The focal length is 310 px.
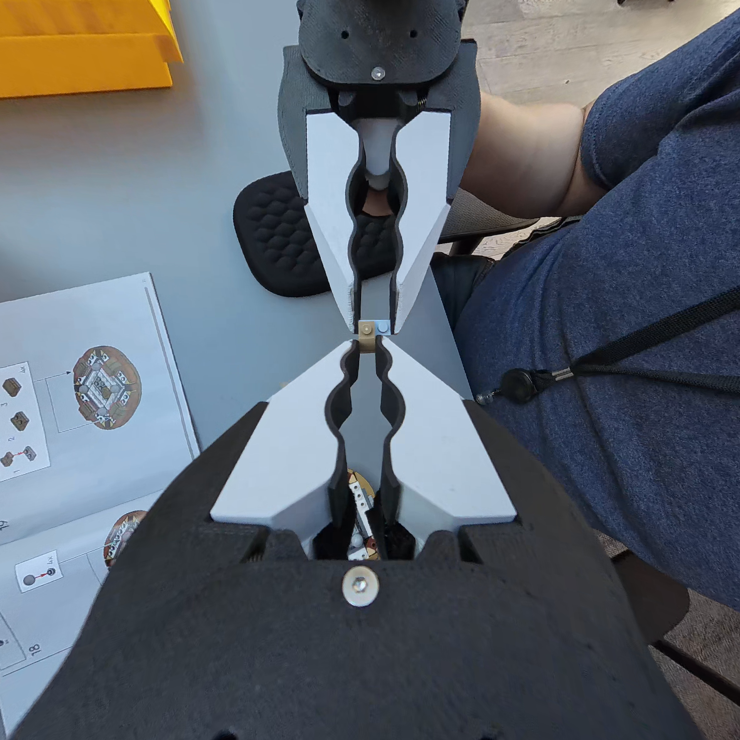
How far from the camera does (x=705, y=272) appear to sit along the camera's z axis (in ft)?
0.629

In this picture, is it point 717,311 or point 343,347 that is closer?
point 343,347

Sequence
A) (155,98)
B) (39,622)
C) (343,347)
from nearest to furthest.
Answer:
(343,347) → (39,622) → (155,98)

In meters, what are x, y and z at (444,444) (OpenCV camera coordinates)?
(0.019, 0.019, 0.080)

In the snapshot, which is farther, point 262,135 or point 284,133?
point 262,135

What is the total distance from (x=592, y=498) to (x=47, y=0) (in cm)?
58.5

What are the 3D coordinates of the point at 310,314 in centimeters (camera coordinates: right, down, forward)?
(-6.0, -5.6, 31.5)

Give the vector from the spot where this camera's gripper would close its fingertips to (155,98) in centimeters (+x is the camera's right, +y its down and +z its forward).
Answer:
(-21.9, -26.3, 16.4)

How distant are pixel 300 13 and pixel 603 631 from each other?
0.238 metres

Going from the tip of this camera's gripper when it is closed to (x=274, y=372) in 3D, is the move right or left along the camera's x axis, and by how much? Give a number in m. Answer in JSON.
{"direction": "left", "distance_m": 0.092}

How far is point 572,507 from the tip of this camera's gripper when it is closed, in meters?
0.106

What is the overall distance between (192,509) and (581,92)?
2.047 m

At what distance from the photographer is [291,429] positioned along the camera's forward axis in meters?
0.086

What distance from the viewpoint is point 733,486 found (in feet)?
0.614

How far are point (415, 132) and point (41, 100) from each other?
397mm

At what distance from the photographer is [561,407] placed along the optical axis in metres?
0.275

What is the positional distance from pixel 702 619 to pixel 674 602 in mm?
1280

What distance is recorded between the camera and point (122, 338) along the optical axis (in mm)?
280

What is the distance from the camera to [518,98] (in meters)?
1.300

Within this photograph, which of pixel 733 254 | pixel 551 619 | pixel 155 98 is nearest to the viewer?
pixel 551 619

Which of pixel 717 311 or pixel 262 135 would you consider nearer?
pixel 717 311

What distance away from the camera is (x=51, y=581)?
0.234 metres

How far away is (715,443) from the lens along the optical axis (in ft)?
0.627

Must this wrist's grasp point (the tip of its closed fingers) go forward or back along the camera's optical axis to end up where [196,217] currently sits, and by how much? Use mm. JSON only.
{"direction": "forward", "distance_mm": 155}

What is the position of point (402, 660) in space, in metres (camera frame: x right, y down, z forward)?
(0.004, 0.040, 0.043)

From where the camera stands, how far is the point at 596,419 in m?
0.249

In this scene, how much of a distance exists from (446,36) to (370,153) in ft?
0.181
